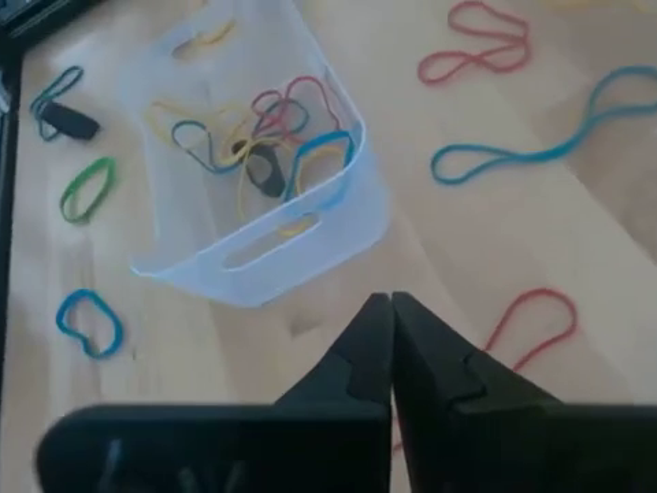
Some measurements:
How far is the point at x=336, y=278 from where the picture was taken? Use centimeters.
Its depth is about 27.3 centimeters.
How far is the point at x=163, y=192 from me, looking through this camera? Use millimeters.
The depth is 348 millimeters.
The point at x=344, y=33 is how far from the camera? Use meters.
I'd say 0.370 meters.
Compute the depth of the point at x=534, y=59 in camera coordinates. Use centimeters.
The depth is 28.6 centimeters.
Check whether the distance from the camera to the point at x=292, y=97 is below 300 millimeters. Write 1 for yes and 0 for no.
0
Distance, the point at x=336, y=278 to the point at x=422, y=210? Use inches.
The distance is about 2.6 inches.
